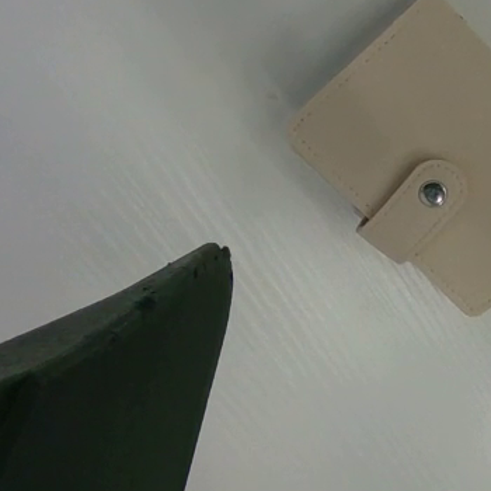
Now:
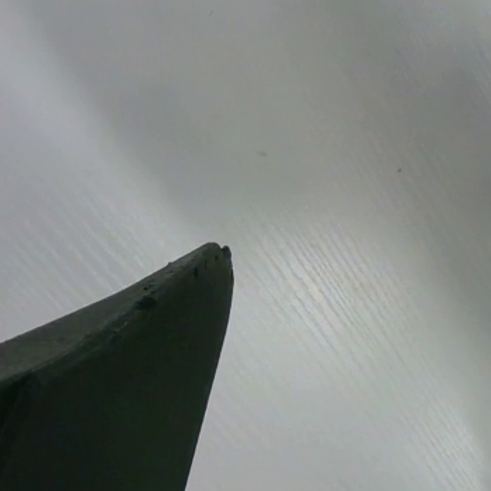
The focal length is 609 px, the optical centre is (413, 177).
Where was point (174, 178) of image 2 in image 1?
[174, 122]
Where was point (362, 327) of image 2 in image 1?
[387, 304]
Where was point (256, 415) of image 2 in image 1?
[266, 392]
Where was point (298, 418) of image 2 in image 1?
[313, 399]
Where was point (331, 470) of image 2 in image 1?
[350, 459]
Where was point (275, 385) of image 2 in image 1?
[288, 360]
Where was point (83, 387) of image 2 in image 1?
on the gripper
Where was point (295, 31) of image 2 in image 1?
out of view
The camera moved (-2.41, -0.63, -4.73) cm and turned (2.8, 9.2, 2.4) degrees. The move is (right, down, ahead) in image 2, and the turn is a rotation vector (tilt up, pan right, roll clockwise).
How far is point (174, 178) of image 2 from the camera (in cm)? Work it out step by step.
Match in image 1: (174, 122)
Lens distortion: small
With the camera's turn undone = (174, 122) rotated by (-2.8, -9.2, -2.4) degrees = (52, 162)
Parallax in x = 52 - 174 = -122 px
Pixels from centre = 52 - 413 = -361 px
Depth = (focal length × move right - pixels from centre × move ahead) / parallax = (609 × (-2.41) - (-361) × (-4.73)) / (-122) = (-1467.69 - 1707.53) / (-122) = -3175.22 / (-122) = 26.0 cm
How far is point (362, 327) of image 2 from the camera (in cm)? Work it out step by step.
Match in image 1: (387, 304)
Lens distortion: small
With the camera's turn undone = (387, 304) rotated by (-2.8, -9.2, -2.4) degrees = (293, 341)
Parallax in x = 293 - 362 = -69 px
Pixels from centre = 293 - 413 = -120 px
Depth = (focal length × move right - pixels from centre × move ahead) / parallax = (609 × (-2.41) - (-120) × (-4.73)) / (-69) = (-1467.69 - 567.6) / (-69) = -2035.29 / (-69) = 29.5 cm
